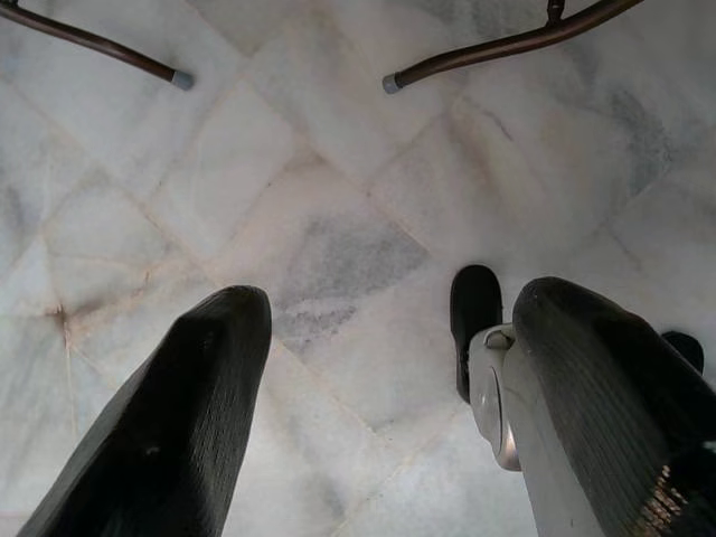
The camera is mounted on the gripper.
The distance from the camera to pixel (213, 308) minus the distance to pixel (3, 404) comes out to -0.65 m.
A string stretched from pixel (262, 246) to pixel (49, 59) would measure 0.48 m.
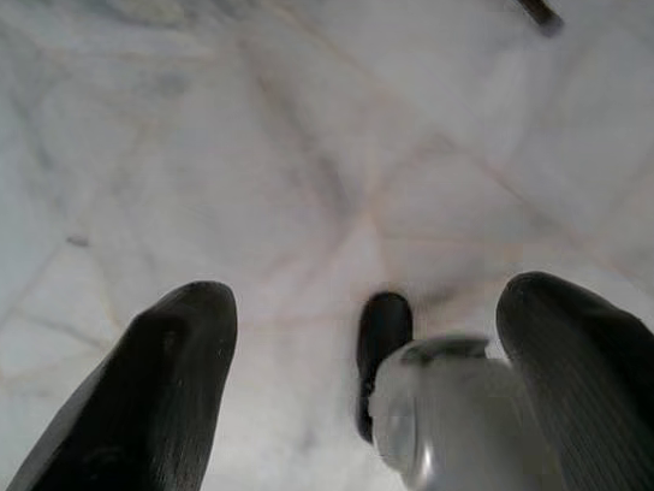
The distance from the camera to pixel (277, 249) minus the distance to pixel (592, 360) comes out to 0.59 m.
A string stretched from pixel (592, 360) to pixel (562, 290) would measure 0.02 m.
